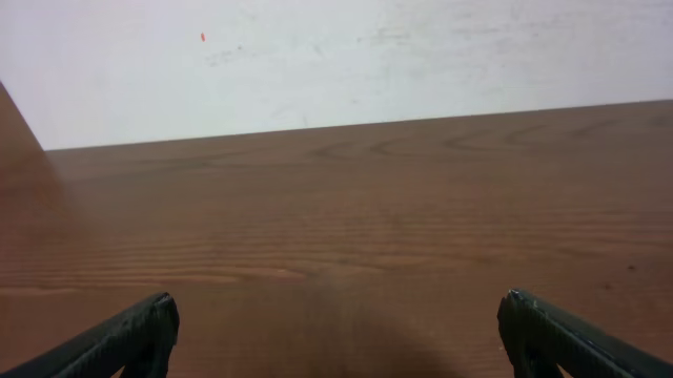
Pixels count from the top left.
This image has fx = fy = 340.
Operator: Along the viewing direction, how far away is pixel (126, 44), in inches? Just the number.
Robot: 20.8
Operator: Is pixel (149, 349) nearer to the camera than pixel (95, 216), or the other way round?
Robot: pixel (149, 349)
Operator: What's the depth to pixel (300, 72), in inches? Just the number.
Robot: 21.9
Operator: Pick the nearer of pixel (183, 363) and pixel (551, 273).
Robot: pixel (183, 363)
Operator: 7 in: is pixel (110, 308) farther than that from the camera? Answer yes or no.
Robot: Yes
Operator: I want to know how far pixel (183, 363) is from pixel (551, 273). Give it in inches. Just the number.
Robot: 12.3
